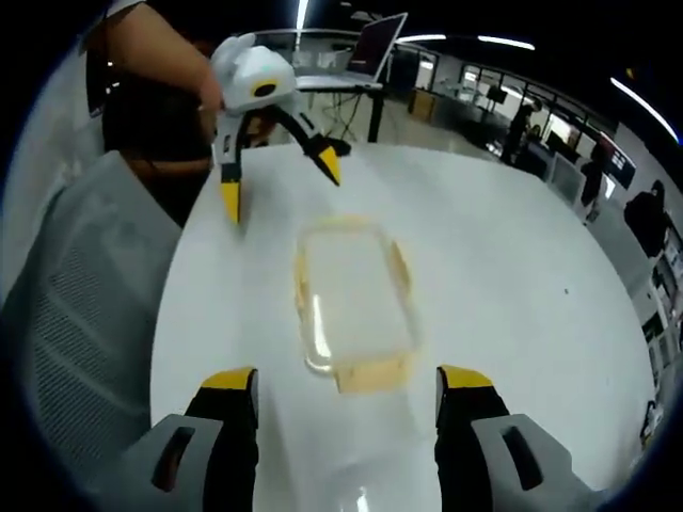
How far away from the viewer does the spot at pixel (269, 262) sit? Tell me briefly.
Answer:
Estimated at 23.8 cm.
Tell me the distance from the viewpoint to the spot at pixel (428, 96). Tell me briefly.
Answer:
Close to 348.1 cm.
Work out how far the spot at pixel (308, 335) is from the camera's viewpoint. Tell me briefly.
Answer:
About 18.9 cm.
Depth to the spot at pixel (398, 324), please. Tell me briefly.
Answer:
Around 20.2 cm.
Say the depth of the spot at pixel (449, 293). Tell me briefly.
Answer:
Around 23.3 cm.
